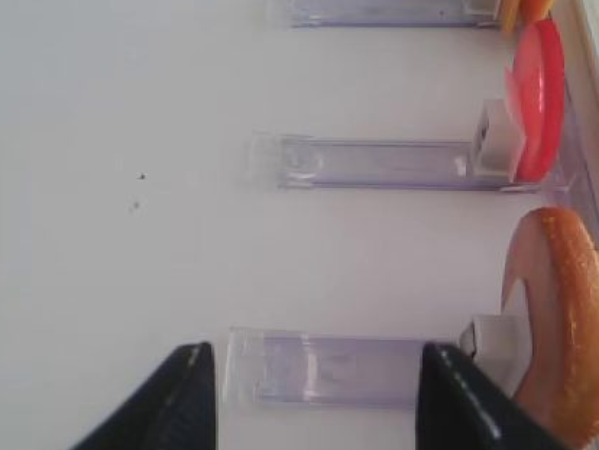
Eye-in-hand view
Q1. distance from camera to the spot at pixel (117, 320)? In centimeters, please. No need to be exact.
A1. 35 cm.

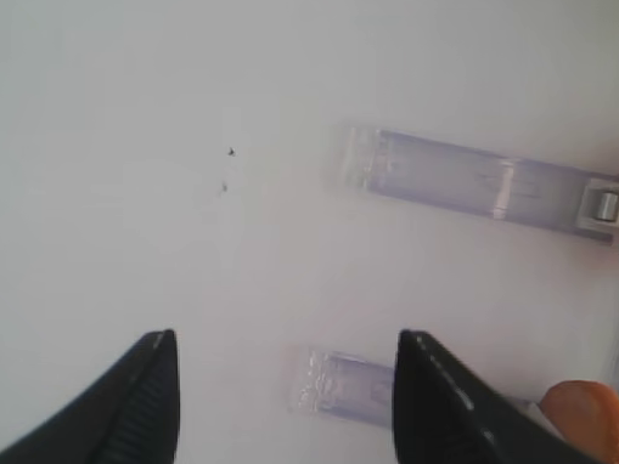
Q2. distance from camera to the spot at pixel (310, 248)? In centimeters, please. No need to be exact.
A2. 33 cm.

